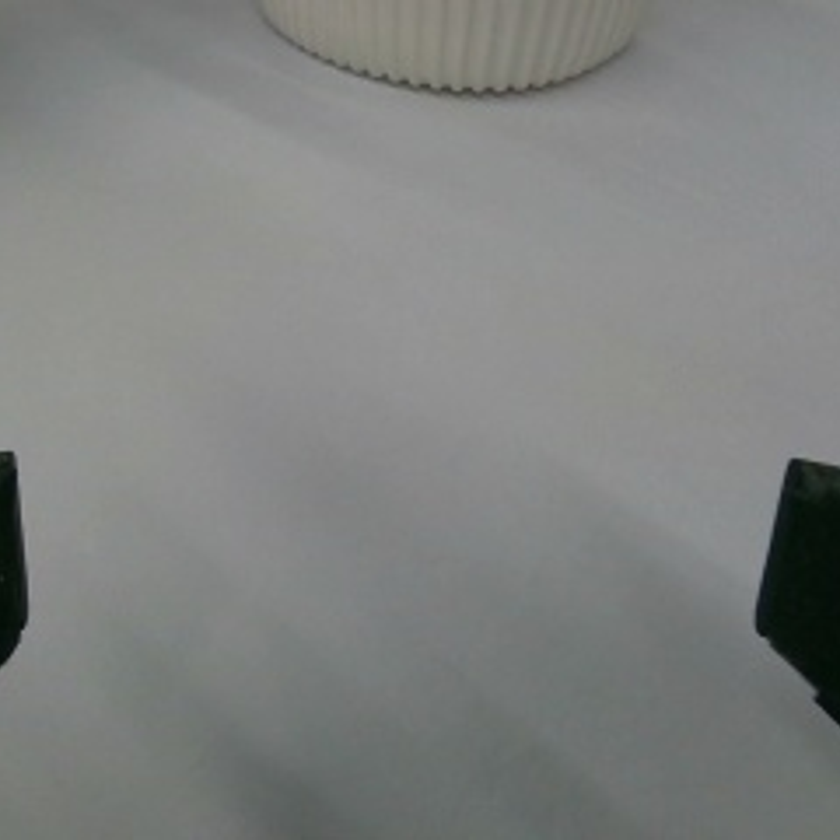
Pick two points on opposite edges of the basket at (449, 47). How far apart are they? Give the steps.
Actual span: about 11.1 cm
Opposite edges: (299, 47), (624, 47)
Span in pixels = 624 - 299 = 325 px
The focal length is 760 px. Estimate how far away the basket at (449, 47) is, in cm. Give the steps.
Depth = focal length * actual span / span in pixels = 760 * 11.1 / 325 = 26.0 cm
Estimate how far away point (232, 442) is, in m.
0.17
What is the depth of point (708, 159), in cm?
22.5
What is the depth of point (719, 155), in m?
0.23
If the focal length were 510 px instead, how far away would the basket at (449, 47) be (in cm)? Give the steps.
Depth = focal length * actual span / span in pixels = 510 * 11.1 / 325 = 17.4 cm
